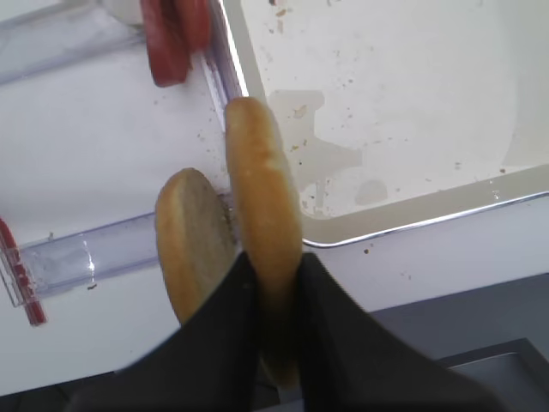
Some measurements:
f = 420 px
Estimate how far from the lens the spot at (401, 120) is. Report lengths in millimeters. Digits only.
256
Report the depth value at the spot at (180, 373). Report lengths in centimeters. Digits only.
6.1
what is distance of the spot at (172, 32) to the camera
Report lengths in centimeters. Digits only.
20.9
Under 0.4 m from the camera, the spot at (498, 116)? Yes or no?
yes
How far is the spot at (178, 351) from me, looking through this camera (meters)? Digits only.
0.069
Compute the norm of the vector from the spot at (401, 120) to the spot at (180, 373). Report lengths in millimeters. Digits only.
225
